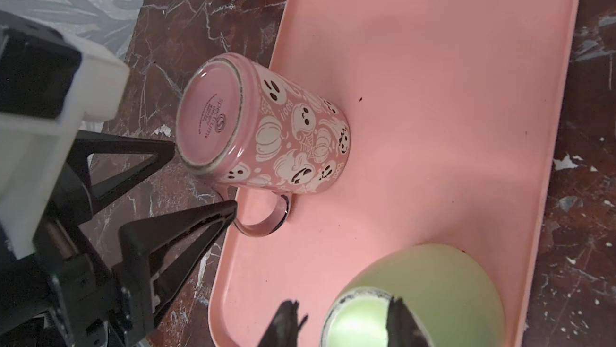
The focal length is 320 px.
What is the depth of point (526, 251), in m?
0.199
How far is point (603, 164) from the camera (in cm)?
19.1
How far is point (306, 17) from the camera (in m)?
0.353
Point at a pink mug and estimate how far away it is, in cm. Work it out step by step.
Pixel: (284, 137)
Endpoints: (203, 65), (309, 193)
Apparent size = √((309 - 203)² + (193 - 65)²) = 166 px
Physical size ≈ 12.3 cm
Distance = focal length · physical size / apparent size = 320 · 12.3 / 166 = 23.7 cm
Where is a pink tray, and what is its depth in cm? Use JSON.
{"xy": [435, 67], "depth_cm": 25.8}
